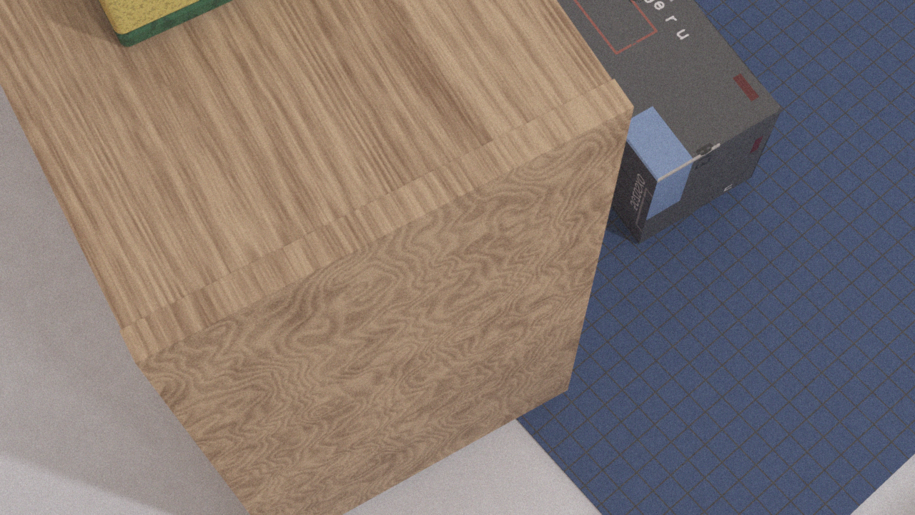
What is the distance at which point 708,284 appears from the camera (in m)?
0.656

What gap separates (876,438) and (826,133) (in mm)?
162

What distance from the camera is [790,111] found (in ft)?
2.273

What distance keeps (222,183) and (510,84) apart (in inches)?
3.42

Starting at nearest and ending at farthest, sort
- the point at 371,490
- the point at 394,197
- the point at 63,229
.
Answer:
the point at 394,197, the point at 371,490, the point at 63,229

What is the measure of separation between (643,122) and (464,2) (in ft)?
0.759

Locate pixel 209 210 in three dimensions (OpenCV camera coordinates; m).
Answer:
(-0.069, -0.013, 0.367)

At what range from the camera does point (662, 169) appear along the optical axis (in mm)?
599

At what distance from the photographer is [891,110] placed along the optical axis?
693 mm

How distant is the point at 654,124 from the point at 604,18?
0.200 ft

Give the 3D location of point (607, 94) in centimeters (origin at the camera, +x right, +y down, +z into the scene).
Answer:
(4.3, -4.7, 38.0)

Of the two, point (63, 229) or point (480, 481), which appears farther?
point (63, 229)

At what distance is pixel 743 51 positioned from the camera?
0.707 meters

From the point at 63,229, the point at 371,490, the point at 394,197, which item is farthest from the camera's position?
the point at 63,229

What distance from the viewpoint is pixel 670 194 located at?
2.046 ft

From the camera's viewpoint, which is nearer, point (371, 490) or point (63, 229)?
point (371, 490)

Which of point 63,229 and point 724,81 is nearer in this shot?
point 724,81

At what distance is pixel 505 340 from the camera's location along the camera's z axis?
511 mm

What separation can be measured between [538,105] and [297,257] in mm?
82

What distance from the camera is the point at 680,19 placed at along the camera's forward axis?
0.629 m

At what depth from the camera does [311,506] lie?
571 mm

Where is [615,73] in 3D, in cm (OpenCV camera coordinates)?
(7.4, -8.6, 61.8)

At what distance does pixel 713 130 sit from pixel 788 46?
0.130 meters
